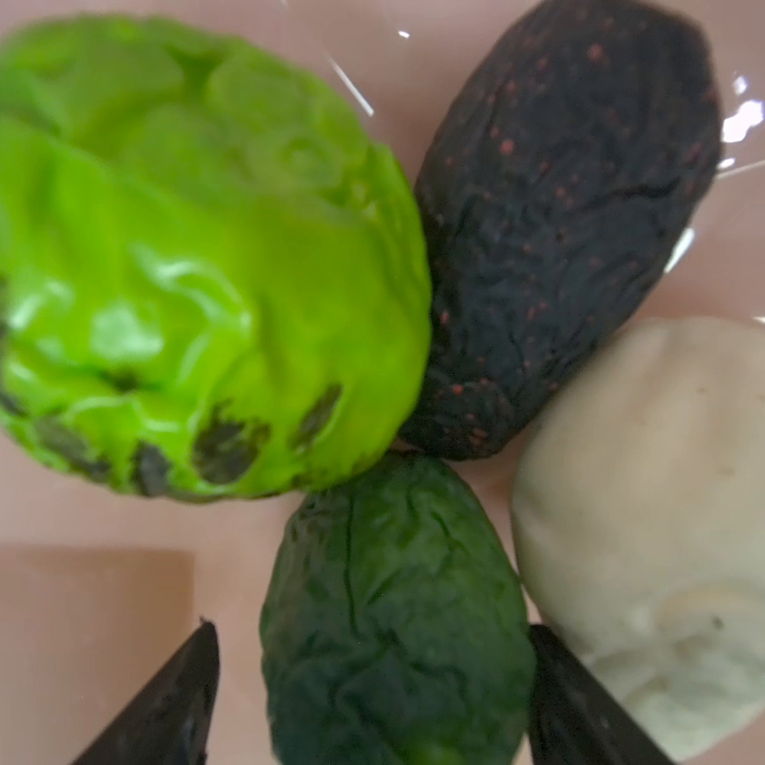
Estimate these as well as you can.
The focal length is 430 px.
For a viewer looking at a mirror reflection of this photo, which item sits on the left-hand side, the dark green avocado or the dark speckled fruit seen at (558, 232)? the dark speckled fruit
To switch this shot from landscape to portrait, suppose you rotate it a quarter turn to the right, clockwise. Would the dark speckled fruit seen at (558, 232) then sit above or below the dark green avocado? below
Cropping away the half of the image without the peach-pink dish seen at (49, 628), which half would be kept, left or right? left
